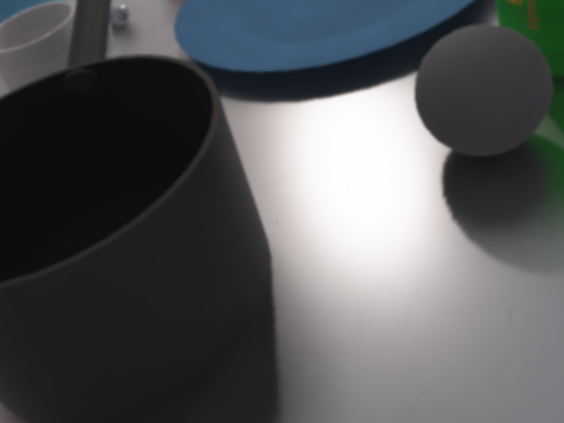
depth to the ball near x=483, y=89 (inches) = 13.7
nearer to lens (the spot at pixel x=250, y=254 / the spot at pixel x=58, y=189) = spot at pixel x=250, y=254
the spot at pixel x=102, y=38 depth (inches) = 16.3
